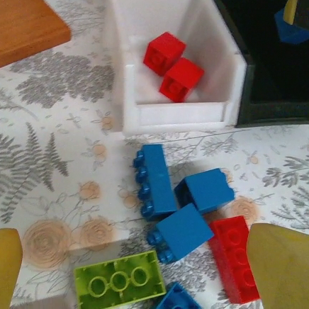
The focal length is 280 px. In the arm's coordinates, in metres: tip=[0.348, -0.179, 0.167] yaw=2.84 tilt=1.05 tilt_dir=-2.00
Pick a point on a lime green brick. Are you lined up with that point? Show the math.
Lime green brick: at (119, 280)
Going straight down, the gripper lands at: (97, 284)
Error right in the image ≈ 0.016 m
Error up in the image ≈ 0.003 m
Image right, in the arm's axes = (cos(yaw), sin(yaw)) = (cos(2.84), sin(2.84)) = (-0.955, 0.297)
Image up, in the arm's axes = (-sin(yaw), cos(yaw)) = (-0.297, -0.955)
Move = error right × image right + error up × image up = 0.016 × (-0.955, 0.297) + 0.003 × (-0.297, -0.955) = (-0.016, 0.002) m
Target = tip + move = (0.348, -0.179) + (-0.016, 0.002) = (0.332, -0.177) m
Length of the move = √((-0.016)² + 0.002²) = 0.016 m
Lined up (within 0.02 m)? 0.016 < 0.02, so yes
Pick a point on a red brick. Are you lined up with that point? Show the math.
Red brick: at (232, 256)
Going straight down, the gripper lands at: (97, 284)
Error right in the image ≈ 0.111 m
Error up in the image ≈ 0.022 m
Image right, in the arm's axes = (cos(yaw), sin(yaw)) = (cos(2.84), sin(2.84)) = (-0.955, 0.297)
Image up, in the arm's axes = (-sin(yaw), cos(yaw)) = (-0.297, -0.955)
Move = error right × image right + error up × image up = 0.111 × (-0.955, 0.297) + 0.022 × (-0.297, -0.955) = (-0.113, 0.012) m
Target = tip + move = (0.348, -0.179) + (-0.113, 0.012) = (0.235, -0.167) m
Length of the move = √((-0.113)² + 0.012²) = 0.114 m
Lined up (within 0.02 m)? 0.114 ≥ 0.02, so no
